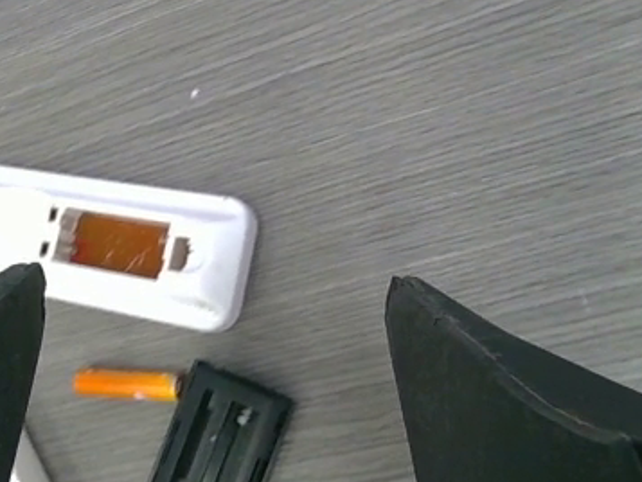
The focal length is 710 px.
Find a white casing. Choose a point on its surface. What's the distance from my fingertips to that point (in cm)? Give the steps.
Where the fingertips would meet: pixel (212, 291), depth ≈ 14.9 cm
White casing: pixel (4, 211), depth ≈ 28.0 cm
Ahead = object depth − fingertip depth = 28.0 − 14.9 = 13.1 cm
Right of the fingertips ≈ -8.5 cm
Down from the fingertips ≈ -1.6 cm
Total distance = √(ahead² + right² + down²) = √(13.1² + (-8.5)² + (-1.6)²) = 15.7 cm
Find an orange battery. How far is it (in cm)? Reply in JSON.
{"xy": [92, 382], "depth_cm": 26.2}
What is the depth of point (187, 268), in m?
0.25
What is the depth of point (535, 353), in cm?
10.0
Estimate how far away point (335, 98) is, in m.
0.27
